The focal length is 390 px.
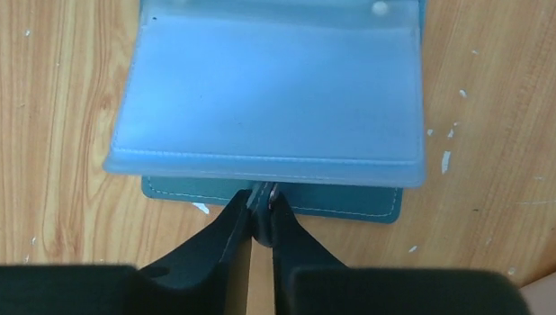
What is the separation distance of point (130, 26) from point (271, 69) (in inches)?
2.51

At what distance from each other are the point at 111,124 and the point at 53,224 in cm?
5.6

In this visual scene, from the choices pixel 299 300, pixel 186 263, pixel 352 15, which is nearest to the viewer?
pixel 299 300

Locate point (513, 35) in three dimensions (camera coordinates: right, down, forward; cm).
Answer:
(8.3, -4.3, 13.5)

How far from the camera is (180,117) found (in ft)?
0.396

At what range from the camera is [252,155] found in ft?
0.374

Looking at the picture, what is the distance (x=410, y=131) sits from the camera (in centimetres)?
11.3

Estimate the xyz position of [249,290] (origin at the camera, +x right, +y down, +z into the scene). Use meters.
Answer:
(-0.008, 0.037, 0.110)

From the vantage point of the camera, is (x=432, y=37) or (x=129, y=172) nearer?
(x=129, y=172)

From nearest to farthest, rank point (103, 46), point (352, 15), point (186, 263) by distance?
point (186, 263)
point (352, 15)
point (103, 46)

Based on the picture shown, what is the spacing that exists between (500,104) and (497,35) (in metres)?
0.025

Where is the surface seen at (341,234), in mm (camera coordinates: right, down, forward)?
(26, 32, 161)

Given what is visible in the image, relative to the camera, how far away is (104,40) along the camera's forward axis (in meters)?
0.151

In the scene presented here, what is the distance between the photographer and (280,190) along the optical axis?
14.8cm

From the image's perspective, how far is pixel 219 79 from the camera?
125mm

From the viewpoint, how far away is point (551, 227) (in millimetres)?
151

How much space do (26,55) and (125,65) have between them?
0.139 ft

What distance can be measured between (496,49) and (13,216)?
0.696ft

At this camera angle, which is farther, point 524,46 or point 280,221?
point 524,46

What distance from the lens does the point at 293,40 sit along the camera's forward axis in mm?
128

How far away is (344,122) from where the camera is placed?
4.55 inches

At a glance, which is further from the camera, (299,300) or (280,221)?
(280,221)

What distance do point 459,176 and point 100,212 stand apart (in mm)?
151
